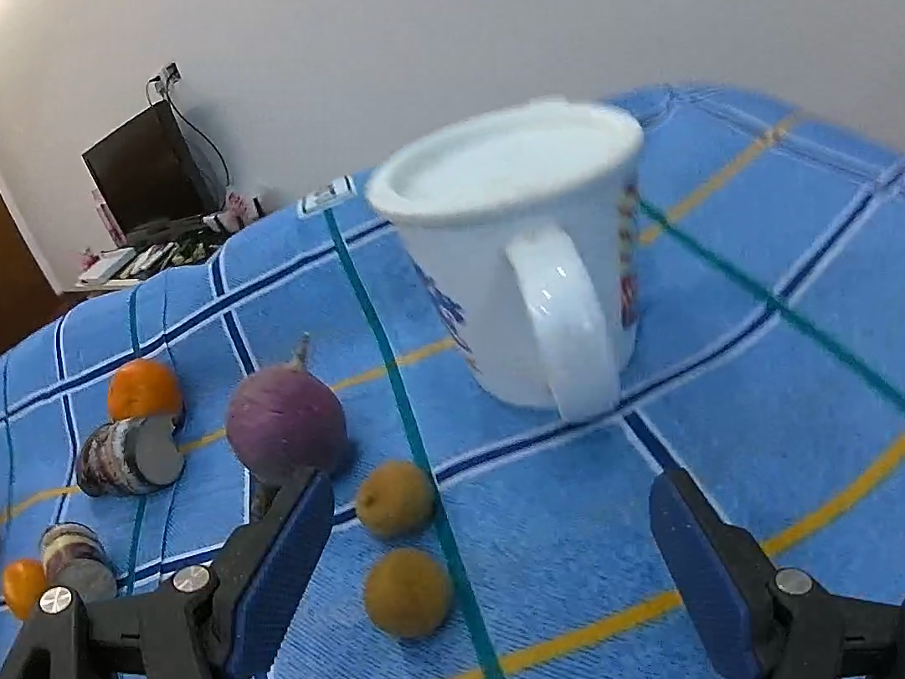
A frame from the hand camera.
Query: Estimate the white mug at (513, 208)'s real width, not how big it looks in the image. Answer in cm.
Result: 7.6 cm
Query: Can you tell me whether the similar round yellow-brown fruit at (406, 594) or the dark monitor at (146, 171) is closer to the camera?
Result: The similar round yellow-brown fruit
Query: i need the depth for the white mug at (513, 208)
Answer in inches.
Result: 5.6 in
